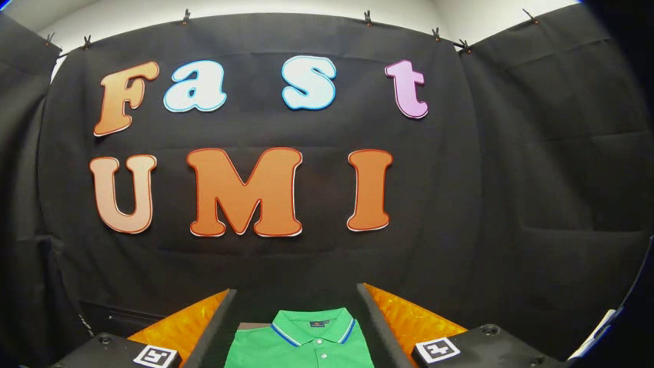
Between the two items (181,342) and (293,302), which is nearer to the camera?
(181,342)

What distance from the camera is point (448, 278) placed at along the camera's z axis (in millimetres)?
878

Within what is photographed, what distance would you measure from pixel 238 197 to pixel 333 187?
0.962ft

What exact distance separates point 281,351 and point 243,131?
2.241 feet

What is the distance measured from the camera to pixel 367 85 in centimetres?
80.1

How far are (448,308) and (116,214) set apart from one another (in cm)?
142.4

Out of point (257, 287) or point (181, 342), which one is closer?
point (181, 342)

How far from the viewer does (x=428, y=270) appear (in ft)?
2.805

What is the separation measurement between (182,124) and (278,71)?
37.8 centimetres

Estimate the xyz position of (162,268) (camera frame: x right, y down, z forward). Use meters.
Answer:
(-0.556, 0.340, 0.669)

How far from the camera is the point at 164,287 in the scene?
2.191 feet

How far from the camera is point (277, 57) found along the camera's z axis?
73.8 centimetres

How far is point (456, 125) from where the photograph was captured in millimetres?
886

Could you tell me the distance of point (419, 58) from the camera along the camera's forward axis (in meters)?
0.859

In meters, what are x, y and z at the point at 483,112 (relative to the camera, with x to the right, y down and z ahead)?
(0.704, -0.356, 0.885)

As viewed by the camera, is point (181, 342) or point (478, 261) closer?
point (181, 342)

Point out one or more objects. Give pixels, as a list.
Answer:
- small square black-and-white marker (155, 356)
- black cloth wall (527, 172)

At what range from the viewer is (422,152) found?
2.779 ft
